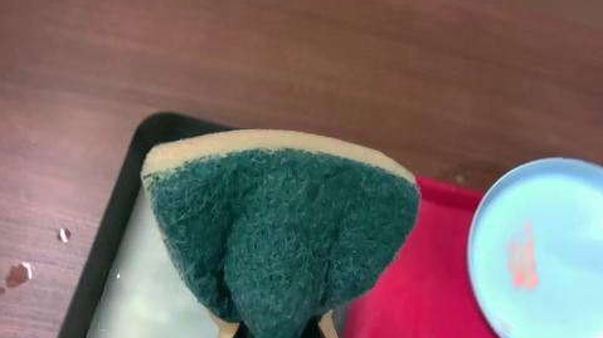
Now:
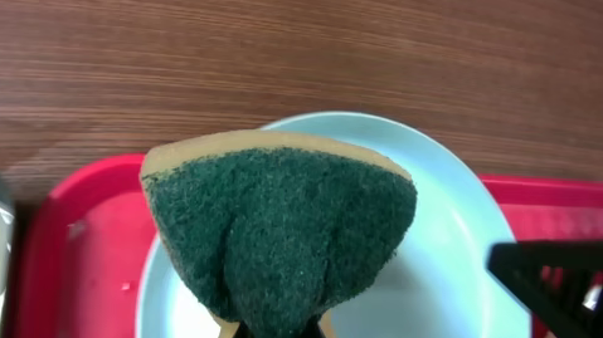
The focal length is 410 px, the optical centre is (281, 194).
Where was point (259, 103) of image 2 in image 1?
[461, 159]
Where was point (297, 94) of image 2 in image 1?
[484, 157]
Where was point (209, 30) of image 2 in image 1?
[436, 115]
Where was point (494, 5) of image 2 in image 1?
out of view
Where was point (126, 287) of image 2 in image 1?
hidden
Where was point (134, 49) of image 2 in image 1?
[396, 120]
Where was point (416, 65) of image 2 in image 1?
[561, 151]
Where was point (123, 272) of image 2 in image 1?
hidden
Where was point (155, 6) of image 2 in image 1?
[408, 99]
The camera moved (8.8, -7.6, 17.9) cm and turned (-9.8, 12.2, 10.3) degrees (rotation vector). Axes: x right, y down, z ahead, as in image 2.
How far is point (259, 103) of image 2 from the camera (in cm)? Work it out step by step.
Same point in image 1: (461, 159)
Lens distortion: small
Corrected for the turn = (461, 159) rotated by (9.8, -12.2, -10.3) degrees = (354, 68)
Shift in x = 354 - 259 = 95 px
Pixels from centre = 354 - 281 = 73 px
Depth = (focal length * move right - pixels from centre * move ahead) / shift = (410 * 8.8 - 73 * 17.9) / 95 = (3608 - 1306.7) / 95 = 2301.3 / 95 = 24.2 cm
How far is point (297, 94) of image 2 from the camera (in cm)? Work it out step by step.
Same point in image 1: (484, 157)
Lens distortion: small
Corrected for the turn = (484, 157) rotated by (9.8, -12.2, -10.3) degrees = (374, 63)
Shift in x = 374 - 297 = 77 px
Pixels from centre = 374 - 281 = 93 px
Depth = (focal length * move right - pixels from centre * move ahead) / shift = (410 * 8.8 - 93 * 17.9) / 77 = (3608 - 1664.7) / 77 = 1943.3 / 77 = 25.2 cm
